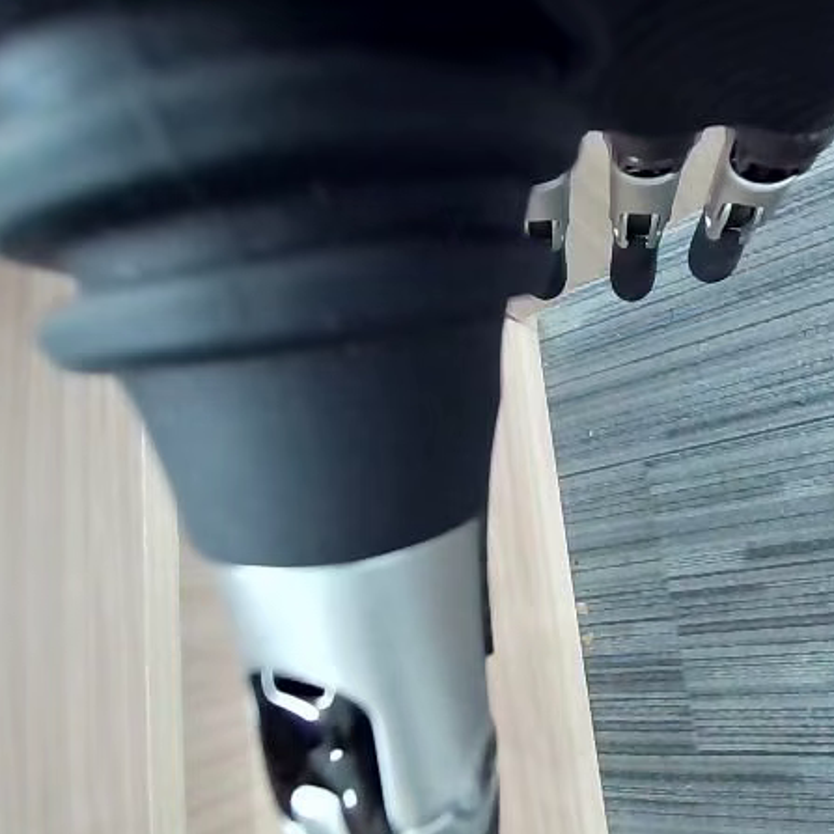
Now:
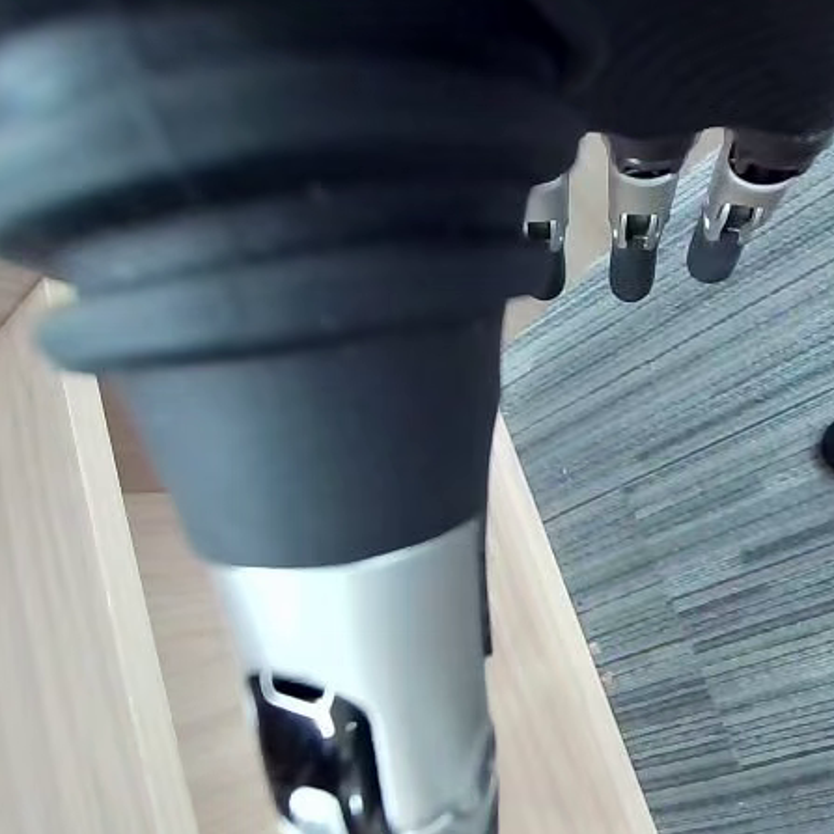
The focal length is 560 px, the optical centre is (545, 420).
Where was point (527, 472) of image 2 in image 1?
[554, 426]
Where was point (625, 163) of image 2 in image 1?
on the gripper
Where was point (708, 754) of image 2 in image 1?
[668, 732]
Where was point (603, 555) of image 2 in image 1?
[610, 521]
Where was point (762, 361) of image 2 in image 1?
[813, 363]
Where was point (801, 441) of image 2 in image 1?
[833, 451]
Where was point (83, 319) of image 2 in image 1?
on the gripper
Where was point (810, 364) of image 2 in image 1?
out of view
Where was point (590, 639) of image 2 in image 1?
[579, 598]
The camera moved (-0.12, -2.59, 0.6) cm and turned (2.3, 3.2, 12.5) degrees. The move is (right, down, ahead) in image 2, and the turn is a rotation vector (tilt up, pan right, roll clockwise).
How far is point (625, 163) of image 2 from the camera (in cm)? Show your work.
In image 1: it moves with the camera, so can't triangulate
Depth by eye ≈ 12.7 cm
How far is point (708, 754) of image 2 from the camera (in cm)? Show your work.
In image 1: (668, 732)
Lens distortion: small
Corrected for the turn = (668, 732) rotated by (-2.3, -3.2, -12.5) degrees = (705, 726)
Shift in y = 726 − 754 = -28 px
Pixels from centre = 726 − 420 = 306 px
Depth = (focal length × move down − pixels from centre × move ahead) / shift = (560 × (-2.59) − 306 × 0.6) / (-28) = (-1450.4 − 183.6) / (-28) = -1634 / (-28) = 58.4 cm
